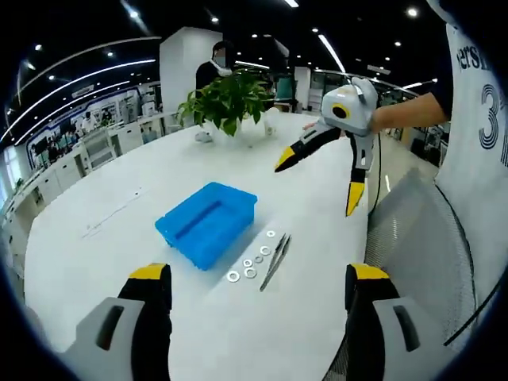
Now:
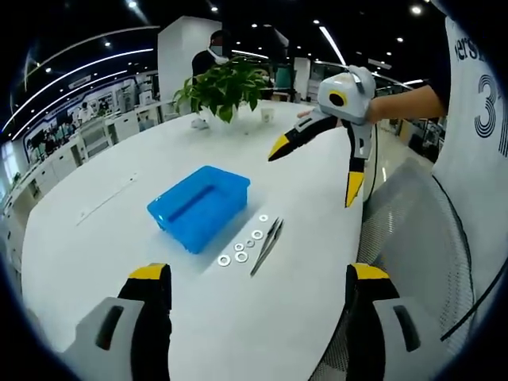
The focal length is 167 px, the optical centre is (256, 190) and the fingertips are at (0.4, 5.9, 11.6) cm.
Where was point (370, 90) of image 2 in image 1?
[372, 102]
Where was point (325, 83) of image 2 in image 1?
[329, 96]
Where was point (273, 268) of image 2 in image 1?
[281, 283]
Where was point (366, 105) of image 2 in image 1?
[368, 116]
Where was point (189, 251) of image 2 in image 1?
[198, 267]
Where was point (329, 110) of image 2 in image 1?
[332, 122]
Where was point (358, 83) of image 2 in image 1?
[360, 95]
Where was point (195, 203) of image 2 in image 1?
[203, 219]
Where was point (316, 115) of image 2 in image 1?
[320, 127]
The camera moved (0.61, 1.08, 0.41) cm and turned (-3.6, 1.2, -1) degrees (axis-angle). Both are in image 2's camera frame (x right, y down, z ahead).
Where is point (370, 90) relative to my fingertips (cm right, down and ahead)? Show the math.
Match in image 1: (372, 102)
Lens distortion: too large to triangulate
Estimated depth ≈ 15.3 cm
Right of the camera ≈ 15.0 cm
Down from the camera ≈ -13.3 cm
Offset = (right, down, depth) − fingertips = (15.0, -13.3, 15.3) − (0.4, 5.9, 11.6) = (14.6, -19.2, 3.7) cm
If I closed now, would that point be between the fingertips? no
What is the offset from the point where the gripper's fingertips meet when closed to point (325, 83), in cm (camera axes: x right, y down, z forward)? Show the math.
Match in image 1: (329, 96)
Lens distortion: too large to triangulate
Estimated depth ≈ 17.8 cm
Right of the camera ≈ 9.4 cm
Down from the camera ≈ -14.5 cm
Offset = (right, down, depth) − fingertips = (9.4, -14.5, 17.8) − (0.4, 5.9, 11.6) = (9.0, -20.4, 6.2) cm
If I closed now, would that point be between the fingertips? no
